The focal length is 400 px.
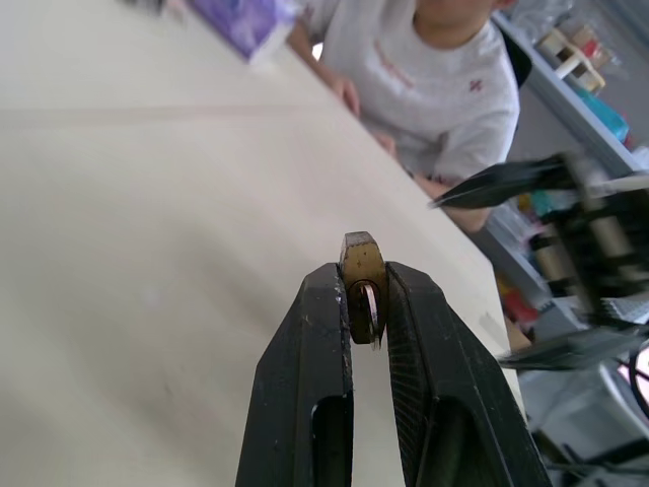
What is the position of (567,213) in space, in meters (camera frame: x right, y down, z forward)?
(0.119, -0.016, 0.195)

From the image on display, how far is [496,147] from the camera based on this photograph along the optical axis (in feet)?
2.71

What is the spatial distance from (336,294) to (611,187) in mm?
177

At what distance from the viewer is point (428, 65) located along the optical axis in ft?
2.66

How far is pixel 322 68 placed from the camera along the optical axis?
76.1 centimetres

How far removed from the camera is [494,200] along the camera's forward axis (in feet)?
0.66

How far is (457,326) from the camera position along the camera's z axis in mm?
72

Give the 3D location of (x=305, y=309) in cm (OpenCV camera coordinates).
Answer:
(-0.3, 1.2, 7.5)

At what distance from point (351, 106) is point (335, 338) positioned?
2.328ft

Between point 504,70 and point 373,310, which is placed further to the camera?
point 504,70

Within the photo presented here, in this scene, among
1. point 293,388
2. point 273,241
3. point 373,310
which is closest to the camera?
point 293,388

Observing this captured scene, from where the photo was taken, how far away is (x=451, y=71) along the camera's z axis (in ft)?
2.64

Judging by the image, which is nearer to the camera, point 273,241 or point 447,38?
point 273,241

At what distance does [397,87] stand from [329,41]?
182 millimetres

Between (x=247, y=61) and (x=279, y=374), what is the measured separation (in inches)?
17.93

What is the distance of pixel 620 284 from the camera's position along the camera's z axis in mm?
181

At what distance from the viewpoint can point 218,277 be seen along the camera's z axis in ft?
0.64

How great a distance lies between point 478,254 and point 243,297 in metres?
0.60

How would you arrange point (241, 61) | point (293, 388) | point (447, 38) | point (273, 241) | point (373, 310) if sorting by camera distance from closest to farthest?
point (293, 388), point (373, 310), point (273, 241), point (241, 61), point (447, 38)

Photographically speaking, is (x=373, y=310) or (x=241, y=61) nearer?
(x=373, y=310)

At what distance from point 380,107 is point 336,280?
0.83 metres

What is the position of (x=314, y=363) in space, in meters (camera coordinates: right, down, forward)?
(-0.001, 0.018, 0.063)

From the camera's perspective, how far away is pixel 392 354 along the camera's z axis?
0.266 feet
